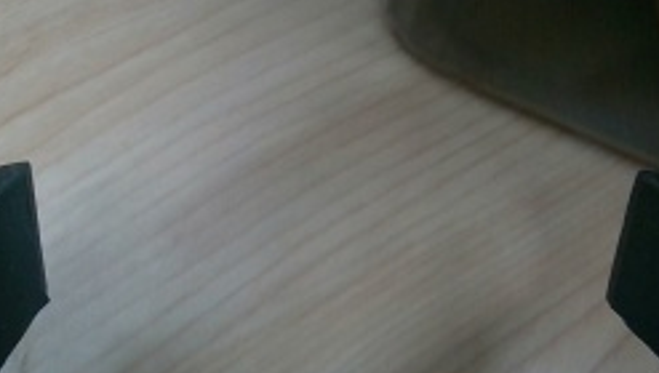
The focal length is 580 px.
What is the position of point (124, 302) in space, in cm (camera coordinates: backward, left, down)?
(-11.7, 4.3, 2.4)

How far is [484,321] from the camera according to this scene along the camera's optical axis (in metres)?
0.12

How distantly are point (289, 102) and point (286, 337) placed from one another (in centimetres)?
5.7

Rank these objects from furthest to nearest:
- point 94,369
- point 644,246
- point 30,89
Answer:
point 30,89
point 94,369
point 644,246

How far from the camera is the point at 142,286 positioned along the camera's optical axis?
11.9 centimetres

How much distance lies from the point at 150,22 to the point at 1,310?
100 millimetres

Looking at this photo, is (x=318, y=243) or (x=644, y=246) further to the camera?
(x=318, y=243)

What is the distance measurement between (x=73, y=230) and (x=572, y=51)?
4.58 inches

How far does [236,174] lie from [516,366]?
7.2 centimetres

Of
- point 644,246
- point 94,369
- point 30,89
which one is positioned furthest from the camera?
point 30,89

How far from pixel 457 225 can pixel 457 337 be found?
25 mm

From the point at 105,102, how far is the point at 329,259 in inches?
2.64

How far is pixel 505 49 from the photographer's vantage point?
138 mm

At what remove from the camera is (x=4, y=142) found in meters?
0.13

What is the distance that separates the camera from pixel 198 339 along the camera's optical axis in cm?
11.6

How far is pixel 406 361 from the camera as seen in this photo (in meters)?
0.12

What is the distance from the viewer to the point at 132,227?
124mm

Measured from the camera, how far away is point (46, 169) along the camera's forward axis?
0.420ft

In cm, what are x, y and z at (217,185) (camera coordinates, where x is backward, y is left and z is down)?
(-13.1, 2.6, 0.0)

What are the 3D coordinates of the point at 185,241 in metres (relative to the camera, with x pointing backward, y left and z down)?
(-0.125, 0.032, 0.012)

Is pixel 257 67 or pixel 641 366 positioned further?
pixel 257 67

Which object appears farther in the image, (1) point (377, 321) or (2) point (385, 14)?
(2) point (385, 14)

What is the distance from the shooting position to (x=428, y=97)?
0.15 metres
